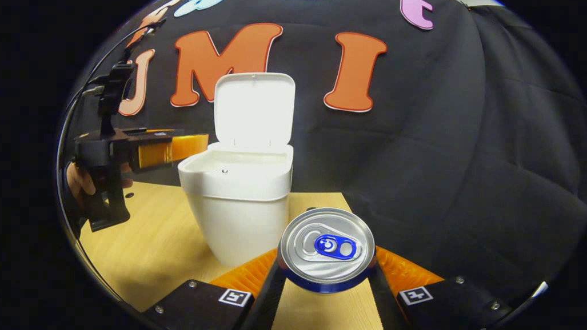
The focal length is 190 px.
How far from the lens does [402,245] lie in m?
0.593

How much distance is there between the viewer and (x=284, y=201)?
0.252 metres

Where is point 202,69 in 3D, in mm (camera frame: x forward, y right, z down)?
(428, -286, -318)

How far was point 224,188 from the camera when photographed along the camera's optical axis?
8.84 inches

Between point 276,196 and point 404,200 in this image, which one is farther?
point 404,200

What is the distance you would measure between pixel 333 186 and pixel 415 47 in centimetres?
65.6

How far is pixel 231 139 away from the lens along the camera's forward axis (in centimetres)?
43.4

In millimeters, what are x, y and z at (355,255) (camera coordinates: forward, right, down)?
(99, 38, 67)

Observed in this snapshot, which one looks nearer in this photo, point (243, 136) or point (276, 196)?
point (276, 196)

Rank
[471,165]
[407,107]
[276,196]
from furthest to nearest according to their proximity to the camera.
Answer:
[407,107]
[471,165]
[276,196]

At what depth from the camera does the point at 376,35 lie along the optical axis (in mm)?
363

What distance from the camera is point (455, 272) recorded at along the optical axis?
368 millimetres

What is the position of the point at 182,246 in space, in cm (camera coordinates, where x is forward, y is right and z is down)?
(36.7, -30.1, 23.1)

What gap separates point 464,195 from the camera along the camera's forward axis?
378 mm

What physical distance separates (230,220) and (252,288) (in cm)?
18.6

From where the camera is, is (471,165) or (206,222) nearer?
(206,222)

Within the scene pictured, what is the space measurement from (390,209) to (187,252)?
71.7 centimetres

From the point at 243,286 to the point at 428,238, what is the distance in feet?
2.350

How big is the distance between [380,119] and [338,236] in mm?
534

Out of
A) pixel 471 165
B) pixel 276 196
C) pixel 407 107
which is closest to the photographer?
pixel 276 196

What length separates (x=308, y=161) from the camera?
0.629 metres

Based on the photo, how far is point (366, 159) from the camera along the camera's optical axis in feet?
2.028

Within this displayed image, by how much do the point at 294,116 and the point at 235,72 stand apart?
23.6 centimetres
